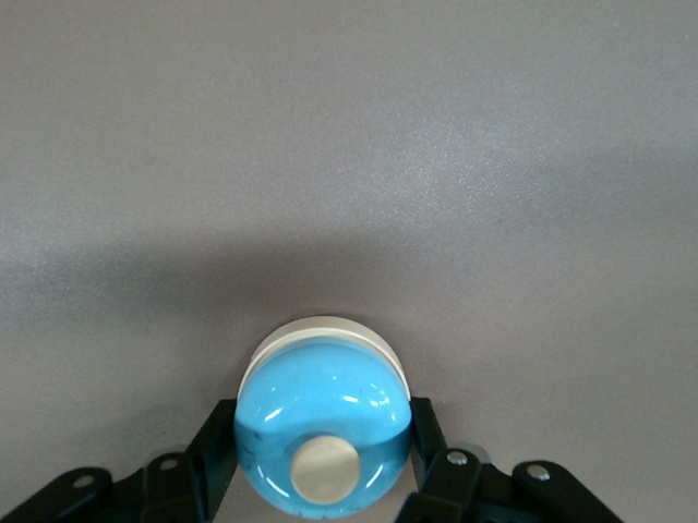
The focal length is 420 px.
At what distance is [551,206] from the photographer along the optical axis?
158 mm

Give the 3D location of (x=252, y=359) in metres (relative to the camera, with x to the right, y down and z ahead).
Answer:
(-0.033, 0.032, 0.143)

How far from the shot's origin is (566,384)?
0.164 metres

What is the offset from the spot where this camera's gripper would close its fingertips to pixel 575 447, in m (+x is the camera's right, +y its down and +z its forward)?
(0.099, 0.013, 0.002)

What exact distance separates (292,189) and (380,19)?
2.69 inches

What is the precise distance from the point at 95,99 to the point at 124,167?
0.083 feet

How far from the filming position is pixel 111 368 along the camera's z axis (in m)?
0.155

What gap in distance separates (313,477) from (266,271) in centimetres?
7.2

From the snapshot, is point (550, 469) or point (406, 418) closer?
point (550, 469)

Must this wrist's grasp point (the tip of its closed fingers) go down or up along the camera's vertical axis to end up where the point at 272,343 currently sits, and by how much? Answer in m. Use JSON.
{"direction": "up", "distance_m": 0.033}

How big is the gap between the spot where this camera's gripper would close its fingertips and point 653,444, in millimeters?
132

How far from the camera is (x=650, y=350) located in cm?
16.3

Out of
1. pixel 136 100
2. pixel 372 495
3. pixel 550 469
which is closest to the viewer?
pixel 550 469

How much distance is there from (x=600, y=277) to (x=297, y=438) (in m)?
0.127

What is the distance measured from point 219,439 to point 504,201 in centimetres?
12.8

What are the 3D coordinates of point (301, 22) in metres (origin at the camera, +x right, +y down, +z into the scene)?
(-0.018, -0.086, 0.149)

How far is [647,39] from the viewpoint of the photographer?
6.08 inches

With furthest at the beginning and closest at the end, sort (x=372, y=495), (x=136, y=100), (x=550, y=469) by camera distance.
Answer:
(x=136, y=100)
(x=372, y=495)
(x=550, y=469)

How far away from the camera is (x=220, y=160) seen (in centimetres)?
15.1

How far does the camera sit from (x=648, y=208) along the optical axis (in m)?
0.160

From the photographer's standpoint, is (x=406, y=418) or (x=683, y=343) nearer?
(x=406, y=418)

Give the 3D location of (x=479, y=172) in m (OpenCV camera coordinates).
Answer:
(0.047, -0.034, 0.156)

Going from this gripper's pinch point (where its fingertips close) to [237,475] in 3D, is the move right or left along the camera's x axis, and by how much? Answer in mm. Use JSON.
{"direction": "left", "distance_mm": 33}

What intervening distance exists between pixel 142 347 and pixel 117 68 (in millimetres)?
100

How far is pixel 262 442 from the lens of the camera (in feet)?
0.390

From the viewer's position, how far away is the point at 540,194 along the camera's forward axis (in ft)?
0.517

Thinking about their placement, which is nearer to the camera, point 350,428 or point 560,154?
point 350,428
